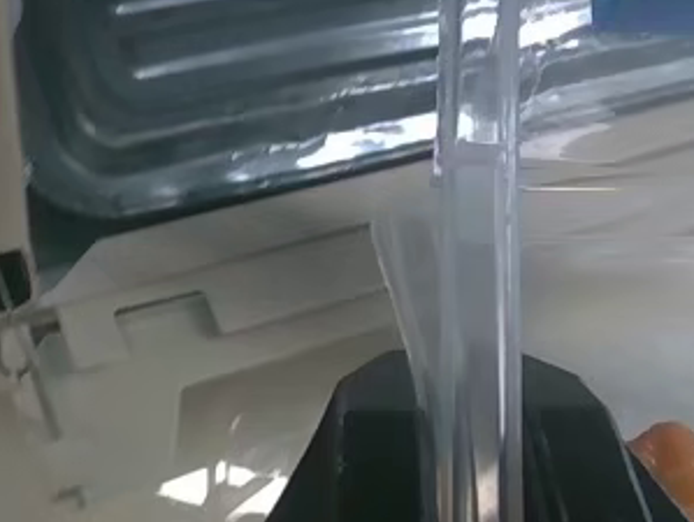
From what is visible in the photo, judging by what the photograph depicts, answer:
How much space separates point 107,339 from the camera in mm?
144

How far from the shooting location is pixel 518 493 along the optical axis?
0.070m

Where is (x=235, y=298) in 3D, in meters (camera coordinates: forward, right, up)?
(0.146, -0.018, -0.006)

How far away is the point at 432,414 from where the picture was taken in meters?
0.077

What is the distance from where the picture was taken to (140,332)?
0.145 meters

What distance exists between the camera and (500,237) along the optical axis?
0.277 ft

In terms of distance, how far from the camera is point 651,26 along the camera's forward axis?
4.29 inches

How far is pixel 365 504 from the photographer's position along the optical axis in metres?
0.067

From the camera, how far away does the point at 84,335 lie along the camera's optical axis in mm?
144

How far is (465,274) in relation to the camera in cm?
8.3

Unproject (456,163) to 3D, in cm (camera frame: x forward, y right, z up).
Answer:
(8.6, 1.0, 0.9)
